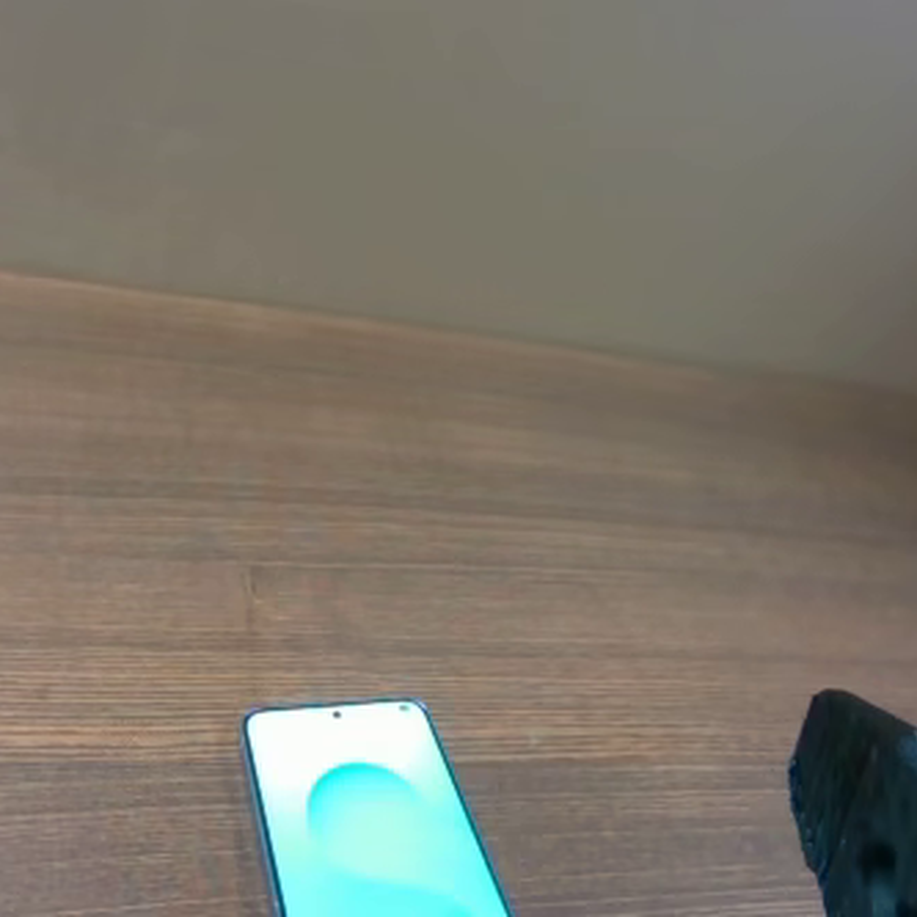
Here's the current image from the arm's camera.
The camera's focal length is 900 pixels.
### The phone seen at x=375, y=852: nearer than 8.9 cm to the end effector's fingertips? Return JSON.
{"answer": false}

